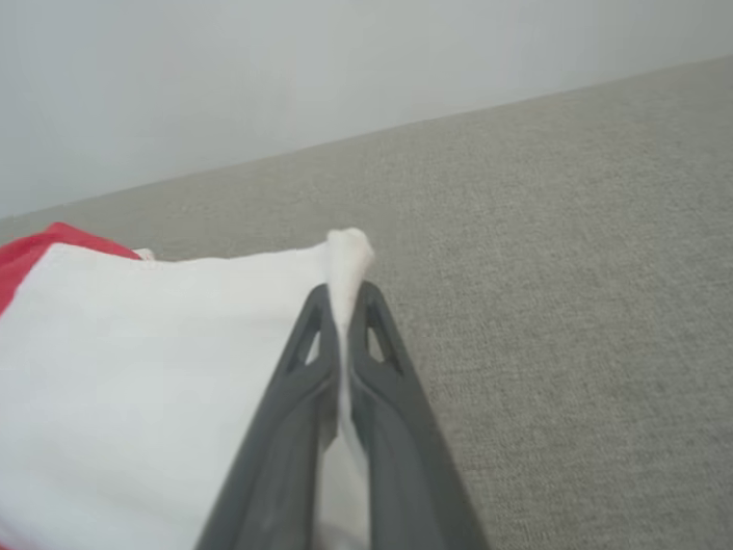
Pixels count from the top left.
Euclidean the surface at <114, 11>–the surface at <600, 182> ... 47.6 centimetres
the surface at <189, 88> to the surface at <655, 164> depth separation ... 27.7 centimetres
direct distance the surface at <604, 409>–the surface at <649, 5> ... 46.9 centimetres
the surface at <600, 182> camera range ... 24.4 centimetres
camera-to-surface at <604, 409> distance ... 15.2 centimetres
